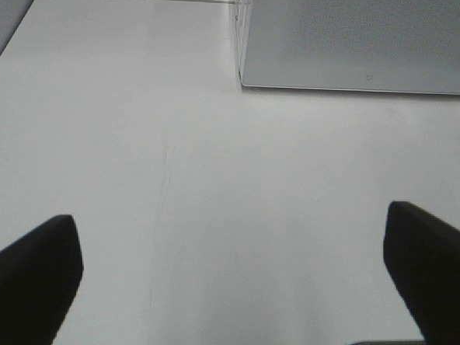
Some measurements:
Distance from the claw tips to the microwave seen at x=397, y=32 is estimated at 445mm.
